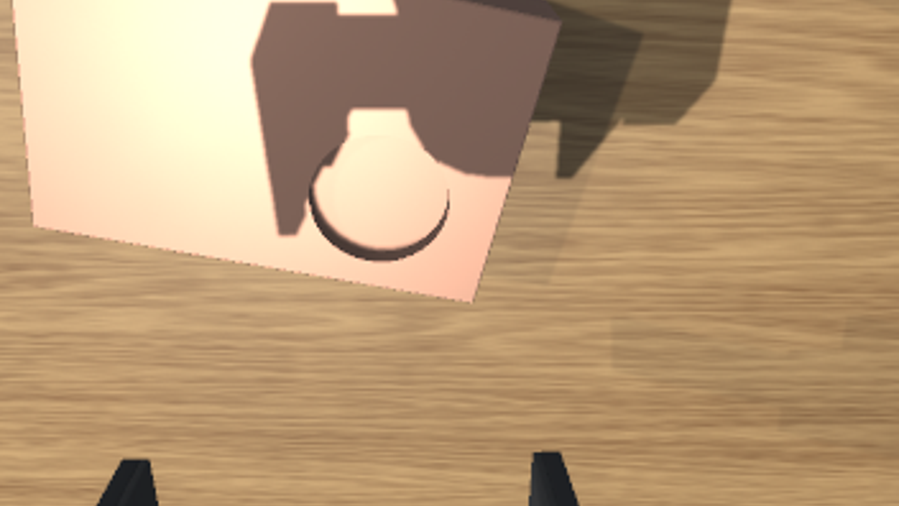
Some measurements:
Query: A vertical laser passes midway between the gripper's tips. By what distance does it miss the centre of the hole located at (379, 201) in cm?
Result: 1.7
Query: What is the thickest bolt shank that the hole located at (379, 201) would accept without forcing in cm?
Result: 3.6
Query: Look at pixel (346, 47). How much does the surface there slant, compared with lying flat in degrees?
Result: 0
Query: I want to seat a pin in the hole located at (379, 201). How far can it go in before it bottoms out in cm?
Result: 0.6
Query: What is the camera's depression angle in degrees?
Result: 59
